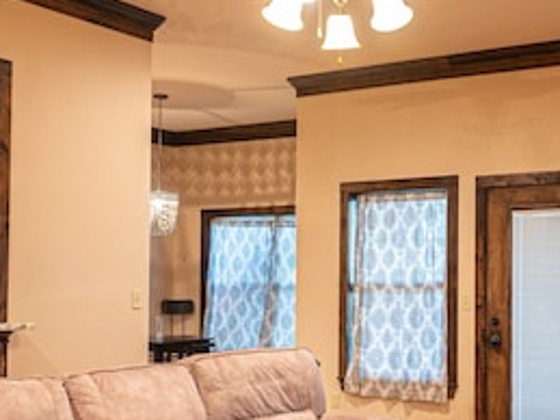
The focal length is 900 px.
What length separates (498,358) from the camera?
659cm

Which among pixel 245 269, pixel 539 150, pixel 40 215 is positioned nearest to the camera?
pixel 40 215

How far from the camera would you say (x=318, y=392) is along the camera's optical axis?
5.01 metres

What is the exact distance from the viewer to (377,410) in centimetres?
715

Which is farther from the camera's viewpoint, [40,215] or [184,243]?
[184,243]

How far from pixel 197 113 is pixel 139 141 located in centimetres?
324

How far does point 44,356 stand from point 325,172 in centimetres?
307

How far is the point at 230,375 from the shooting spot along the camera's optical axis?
4.52 metres

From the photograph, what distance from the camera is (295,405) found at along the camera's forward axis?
4.82 metres

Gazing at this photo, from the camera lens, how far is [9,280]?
5259 mm

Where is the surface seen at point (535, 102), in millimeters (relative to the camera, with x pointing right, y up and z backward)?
(1897, 794, -6572)

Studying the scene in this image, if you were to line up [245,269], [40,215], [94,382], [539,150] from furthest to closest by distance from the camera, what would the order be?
[245,269], [539,150], [40,215], [94,382]

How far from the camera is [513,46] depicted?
6.60 m

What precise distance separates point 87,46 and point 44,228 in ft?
3.94

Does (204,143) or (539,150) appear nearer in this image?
(539,150)

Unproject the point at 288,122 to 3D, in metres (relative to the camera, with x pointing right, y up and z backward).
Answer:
(0.10, 0.91, -9.49)

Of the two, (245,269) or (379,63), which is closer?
(379,63)

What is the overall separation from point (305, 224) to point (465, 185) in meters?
1.52

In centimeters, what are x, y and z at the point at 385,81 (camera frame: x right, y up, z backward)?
(87, 104, -730)

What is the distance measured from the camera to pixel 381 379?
23.4 ft

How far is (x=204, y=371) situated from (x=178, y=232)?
592 cm

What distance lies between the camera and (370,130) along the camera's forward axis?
24.2 feet

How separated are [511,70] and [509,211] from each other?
1.06 meters
